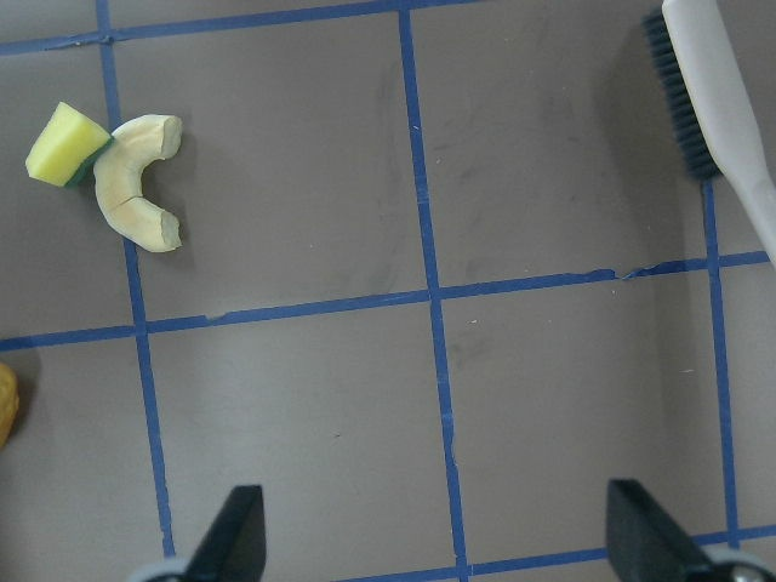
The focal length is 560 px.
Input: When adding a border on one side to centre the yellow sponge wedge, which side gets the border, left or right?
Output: left
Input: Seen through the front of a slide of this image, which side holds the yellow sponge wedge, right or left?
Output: left
